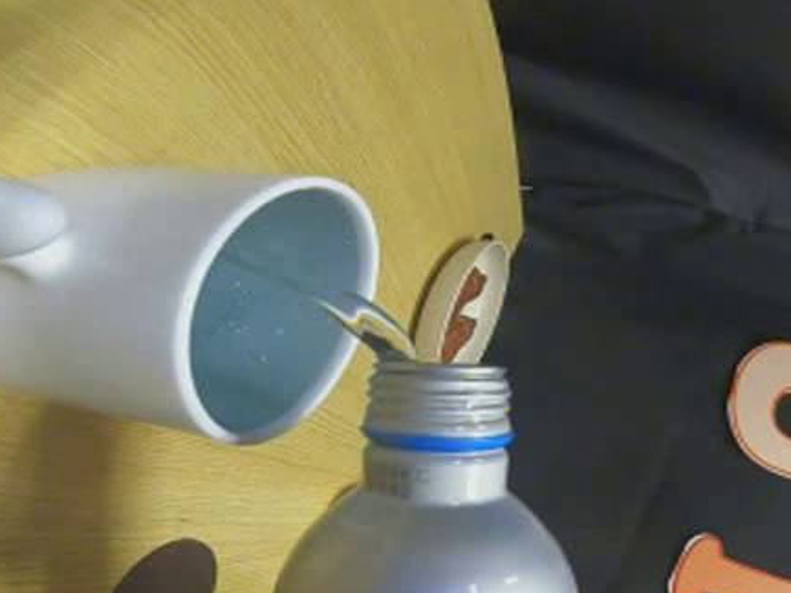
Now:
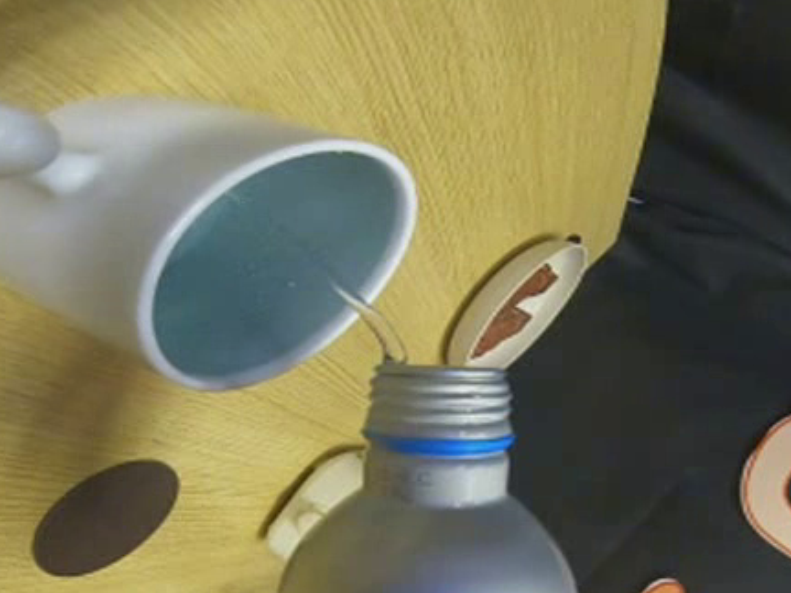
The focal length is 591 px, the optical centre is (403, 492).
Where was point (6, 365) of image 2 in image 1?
[22, 472]
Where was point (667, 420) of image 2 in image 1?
[638, 384]
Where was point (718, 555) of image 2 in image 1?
[739, 500]
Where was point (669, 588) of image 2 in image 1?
[706, 543]
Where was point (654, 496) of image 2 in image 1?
[653, 460]
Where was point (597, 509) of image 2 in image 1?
[605, 487]
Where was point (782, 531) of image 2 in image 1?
[789, 461]
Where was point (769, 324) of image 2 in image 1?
[699, 268]
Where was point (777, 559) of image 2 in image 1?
out of view
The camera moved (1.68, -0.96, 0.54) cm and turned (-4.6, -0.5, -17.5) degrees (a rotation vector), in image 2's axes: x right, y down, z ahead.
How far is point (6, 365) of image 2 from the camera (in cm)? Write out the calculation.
Match in image 1: (22, 472)
Lens distortion: too large to triangulate
Estimated depth ≈ 15.8 cm
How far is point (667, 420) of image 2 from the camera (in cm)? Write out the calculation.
Match in image 1: (638, 384)
Lens distortion: too large to triangulate
Estimated depth ≈ 66.8 cm
